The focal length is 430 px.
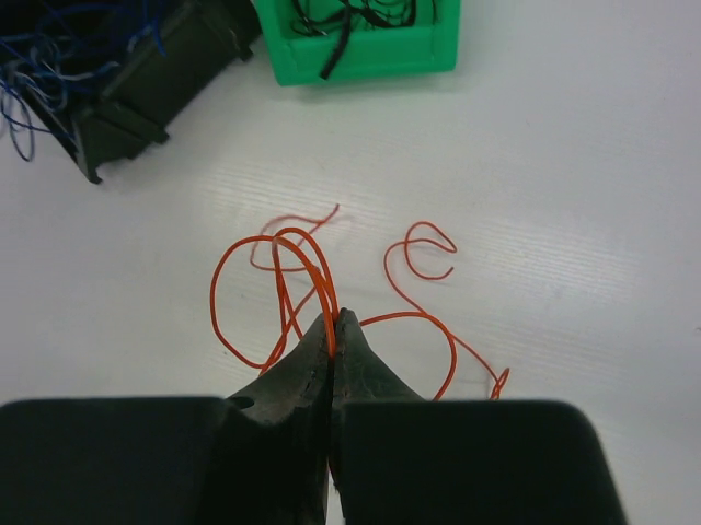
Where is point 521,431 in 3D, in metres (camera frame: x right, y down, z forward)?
(0.013, 0.012, 0.032)

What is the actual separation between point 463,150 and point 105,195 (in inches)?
10.87

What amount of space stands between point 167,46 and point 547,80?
0.254 metres

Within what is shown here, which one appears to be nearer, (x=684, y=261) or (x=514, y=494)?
(x=514, y=494)

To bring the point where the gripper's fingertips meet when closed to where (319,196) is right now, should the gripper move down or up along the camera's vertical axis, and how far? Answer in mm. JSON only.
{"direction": "up", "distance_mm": 70}

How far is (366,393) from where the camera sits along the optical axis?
0.078 metres

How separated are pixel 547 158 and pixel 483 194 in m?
0.050

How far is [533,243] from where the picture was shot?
29.7cm

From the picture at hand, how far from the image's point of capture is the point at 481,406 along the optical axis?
3.3cm

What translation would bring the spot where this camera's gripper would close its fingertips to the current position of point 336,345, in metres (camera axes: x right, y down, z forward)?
(0.001, 0.001, -0.041)

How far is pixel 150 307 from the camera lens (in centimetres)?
33.1

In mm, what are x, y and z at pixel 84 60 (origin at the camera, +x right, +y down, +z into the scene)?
(-187, -143, 298)

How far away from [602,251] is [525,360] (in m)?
0.091

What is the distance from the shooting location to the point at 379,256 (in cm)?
31.0

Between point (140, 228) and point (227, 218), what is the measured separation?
7.1cm

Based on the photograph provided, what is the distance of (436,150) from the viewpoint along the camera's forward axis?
1.008 feet

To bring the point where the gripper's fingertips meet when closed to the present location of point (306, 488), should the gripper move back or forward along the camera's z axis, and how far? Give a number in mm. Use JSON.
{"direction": "back", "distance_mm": 87}

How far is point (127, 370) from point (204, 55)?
239 millimetres

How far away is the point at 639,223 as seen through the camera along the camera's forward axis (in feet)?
0.947

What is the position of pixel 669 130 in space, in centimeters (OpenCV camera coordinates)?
(21.4, -9.1, 28.8)

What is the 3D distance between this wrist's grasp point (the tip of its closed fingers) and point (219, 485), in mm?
116

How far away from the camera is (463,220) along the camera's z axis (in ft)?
0.996

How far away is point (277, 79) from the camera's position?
0.291 meters

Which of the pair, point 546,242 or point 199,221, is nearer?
point 546,242
